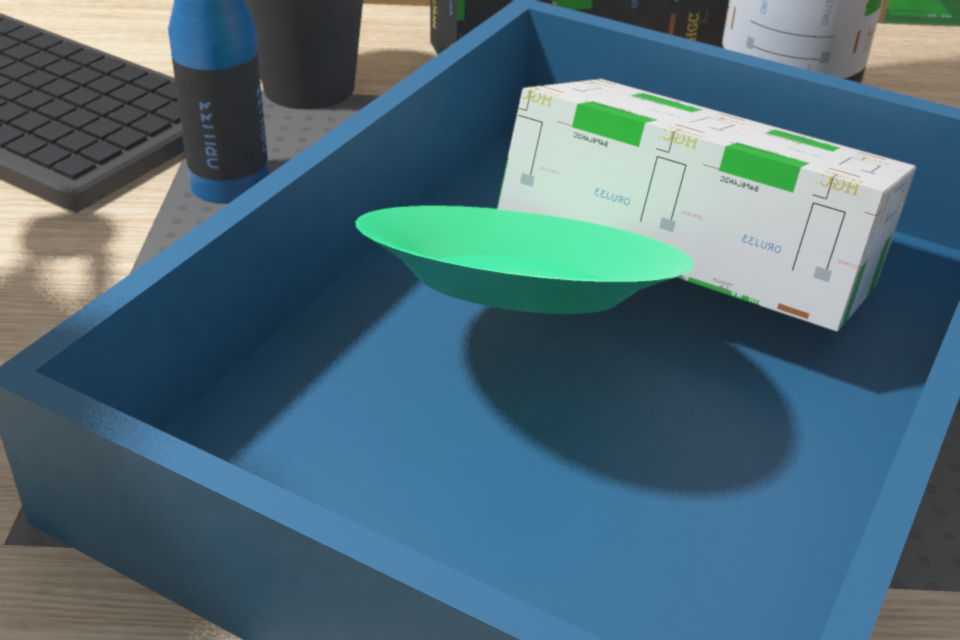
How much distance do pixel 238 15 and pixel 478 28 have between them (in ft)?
0.449

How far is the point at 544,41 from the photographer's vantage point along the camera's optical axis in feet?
2.238

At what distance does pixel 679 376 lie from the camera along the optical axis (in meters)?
0.535

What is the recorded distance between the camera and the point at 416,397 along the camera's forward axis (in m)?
0.518

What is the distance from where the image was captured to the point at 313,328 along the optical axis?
0.554 m

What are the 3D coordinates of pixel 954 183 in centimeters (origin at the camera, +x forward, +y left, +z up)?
(60.4, -24.4, 7.0)

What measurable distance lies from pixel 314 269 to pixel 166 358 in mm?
102

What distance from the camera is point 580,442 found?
49.9cm

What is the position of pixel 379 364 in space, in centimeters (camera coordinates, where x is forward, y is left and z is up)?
(53.5, 4.6, -2.0)

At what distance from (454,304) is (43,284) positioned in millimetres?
204

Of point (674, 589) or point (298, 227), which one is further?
point (298, 227)

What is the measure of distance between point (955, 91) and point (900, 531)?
19.53 inches

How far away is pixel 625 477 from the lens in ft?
1.586

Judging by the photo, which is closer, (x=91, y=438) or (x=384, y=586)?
(x=384, y=586)

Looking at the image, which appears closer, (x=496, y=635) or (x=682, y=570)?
(x=496, y=635)

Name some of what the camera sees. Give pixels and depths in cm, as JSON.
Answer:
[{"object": "plate", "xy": [524, 254], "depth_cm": 53.3}]

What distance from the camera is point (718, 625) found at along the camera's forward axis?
426 millimetres

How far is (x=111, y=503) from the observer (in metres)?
0.414
